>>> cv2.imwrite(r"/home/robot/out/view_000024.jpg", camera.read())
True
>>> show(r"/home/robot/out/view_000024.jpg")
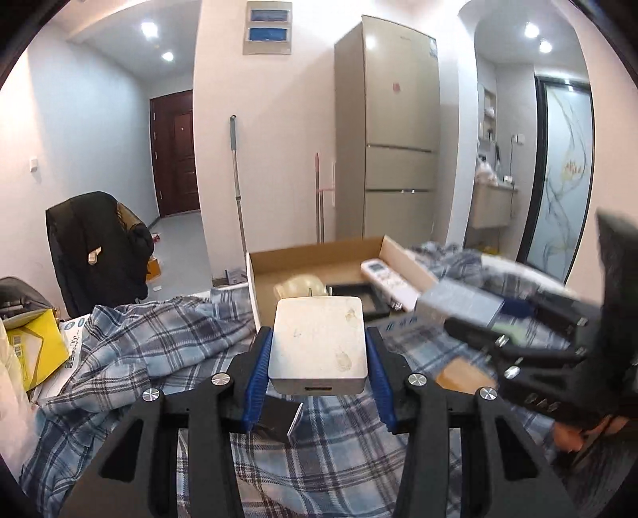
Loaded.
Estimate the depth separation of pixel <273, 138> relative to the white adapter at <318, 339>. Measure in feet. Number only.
4.2
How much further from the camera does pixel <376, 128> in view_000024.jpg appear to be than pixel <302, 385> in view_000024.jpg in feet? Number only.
3.3
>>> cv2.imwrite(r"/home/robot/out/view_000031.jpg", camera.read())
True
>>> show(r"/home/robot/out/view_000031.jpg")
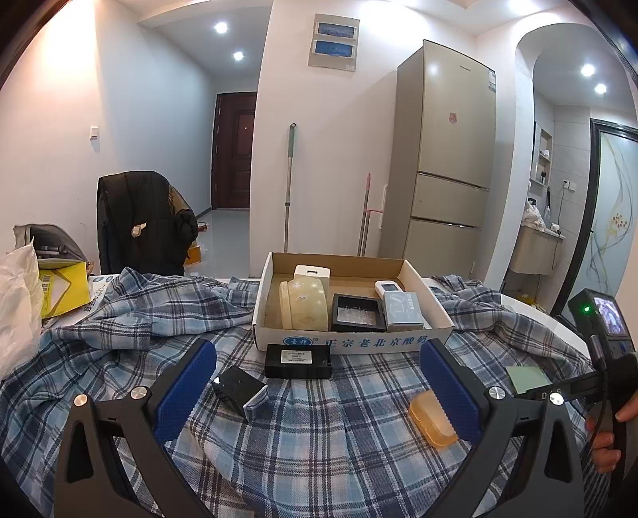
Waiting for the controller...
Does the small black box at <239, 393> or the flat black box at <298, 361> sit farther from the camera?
flat black box
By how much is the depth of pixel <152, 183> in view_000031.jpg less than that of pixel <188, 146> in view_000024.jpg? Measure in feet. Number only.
7.0
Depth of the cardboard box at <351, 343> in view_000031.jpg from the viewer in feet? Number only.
0.8
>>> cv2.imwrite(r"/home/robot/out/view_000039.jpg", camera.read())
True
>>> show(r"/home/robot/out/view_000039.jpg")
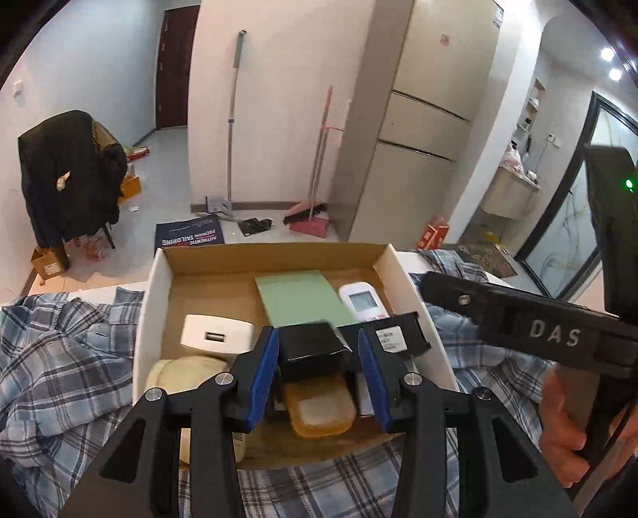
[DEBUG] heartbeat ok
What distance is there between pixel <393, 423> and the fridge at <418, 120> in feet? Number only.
3.9
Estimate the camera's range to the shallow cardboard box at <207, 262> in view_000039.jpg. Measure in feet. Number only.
0.7
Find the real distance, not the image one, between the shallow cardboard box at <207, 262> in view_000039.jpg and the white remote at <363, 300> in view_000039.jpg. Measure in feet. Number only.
0.5
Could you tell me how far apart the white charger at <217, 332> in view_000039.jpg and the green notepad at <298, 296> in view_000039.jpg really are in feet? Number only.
0.3
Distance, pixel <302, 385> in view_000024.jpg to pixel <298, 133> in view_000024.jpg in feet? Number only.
5.4
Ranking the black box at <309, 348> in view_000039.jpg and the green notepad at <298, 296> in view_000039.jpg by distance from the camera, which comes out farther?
green notepad
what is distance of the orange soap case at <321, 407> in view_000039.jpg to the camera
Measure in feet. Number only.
0.5
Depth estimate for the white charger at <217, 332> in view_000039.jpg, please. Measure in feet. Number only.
0.4
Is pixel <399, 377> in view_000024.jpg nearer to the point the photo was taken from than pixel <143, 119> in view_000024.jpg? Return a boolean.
True
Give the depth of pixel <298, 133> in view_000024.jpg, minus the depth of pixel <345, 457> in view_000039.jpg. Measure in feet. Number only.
4.2
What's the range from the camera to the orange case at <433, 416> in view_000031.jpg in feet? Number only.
0.6
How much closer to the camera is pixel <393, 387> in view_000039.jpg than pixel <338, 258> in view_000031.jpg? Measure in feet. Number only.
1.1
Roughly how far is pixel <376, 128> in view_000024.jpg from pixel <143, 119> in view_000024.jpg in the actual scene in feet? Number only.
12.3
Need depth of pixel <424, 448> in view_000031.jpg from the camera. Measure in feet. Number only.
0.5
